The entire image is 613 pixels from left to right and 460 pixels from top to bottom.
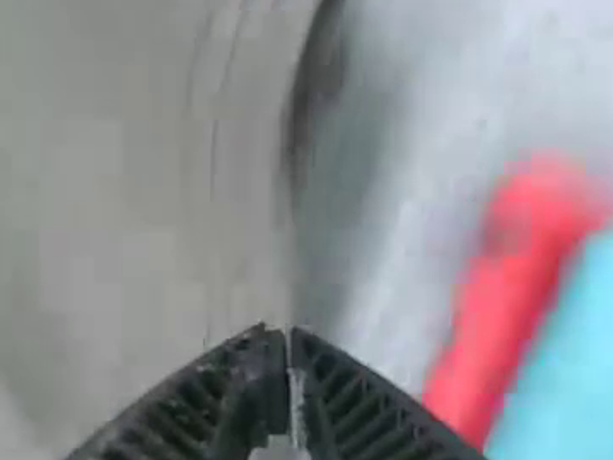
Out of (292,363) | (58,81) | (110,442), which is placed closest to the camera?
(110,442)

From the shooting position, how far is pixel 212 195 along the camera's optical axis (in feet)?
0.595

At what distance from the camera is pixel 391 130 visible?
18.2 cm

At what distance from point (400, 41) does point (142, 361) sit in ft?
0.311

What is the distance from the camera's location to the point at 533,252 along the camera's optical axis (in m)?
0.176

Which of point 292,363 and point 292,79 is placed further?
point 292,79

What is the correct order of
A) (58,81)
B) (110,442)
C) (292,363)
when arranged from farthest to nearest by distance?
(58,81) → (292,363) → (110,442)

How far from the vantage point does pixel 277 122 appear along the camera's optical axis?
180 mm

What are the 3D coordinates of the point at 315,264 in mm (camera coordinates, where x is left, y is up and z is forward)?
(-2, -8, 186)

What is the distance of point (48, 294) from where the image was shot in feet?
0.585

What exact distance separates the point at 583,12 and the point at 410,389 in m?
0.099

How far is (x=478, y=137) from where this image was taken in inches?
7.27

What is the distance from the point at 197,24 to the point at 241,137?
0.087ft

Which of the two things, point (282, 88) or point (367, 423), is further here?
point (282, 88)

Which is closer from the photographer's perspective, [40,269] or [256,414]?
[256,414]

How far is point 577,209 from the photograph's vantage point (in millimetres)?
176

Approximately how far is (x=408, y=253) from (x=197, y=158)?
55mm

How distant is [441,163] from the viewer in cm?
18.5

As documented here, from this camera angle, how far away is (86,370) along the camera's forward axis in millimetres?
179

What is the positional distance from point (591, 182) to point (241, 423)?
11.6cm

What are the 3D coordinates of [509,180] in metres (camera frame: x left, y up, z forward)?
(-0.048, 0.012, 0.183)

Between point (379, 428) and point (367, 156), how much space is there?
0.088 metres

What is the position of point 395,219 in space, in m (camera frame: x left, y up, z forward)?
(-0.021, 0.002, 0.186)
